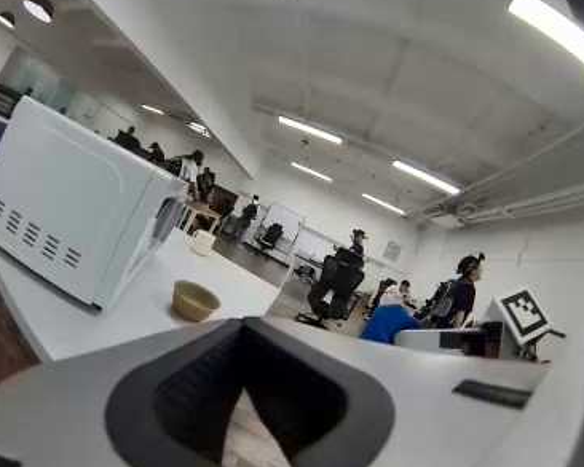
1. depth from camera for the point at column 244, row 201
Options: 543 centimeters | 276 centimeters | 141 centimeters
543 centimeters
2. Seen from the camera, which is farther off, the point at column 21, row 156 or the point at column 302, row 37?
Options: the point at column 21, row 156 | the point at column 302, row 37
the point at column 302, row 37
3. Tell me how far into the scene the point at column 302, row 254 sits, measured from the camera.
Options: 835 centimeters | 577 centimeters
577 centimeters
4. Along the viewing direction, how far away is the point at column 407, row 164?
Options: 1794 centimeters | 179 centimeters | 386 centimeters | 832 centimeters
386 centimeters
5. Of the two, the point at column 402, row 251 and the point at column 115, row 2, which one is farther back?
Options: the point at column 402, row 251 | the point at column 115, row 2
the point at column 402, row 251
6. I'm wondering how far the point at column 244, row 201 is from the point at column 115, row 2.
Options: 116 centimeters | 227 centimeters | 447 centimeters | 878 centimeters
447 centimeters
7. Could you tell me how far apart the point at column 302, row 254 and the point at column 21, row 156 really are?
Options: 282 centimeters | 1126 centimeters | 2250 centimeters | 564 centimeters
564 centimeters
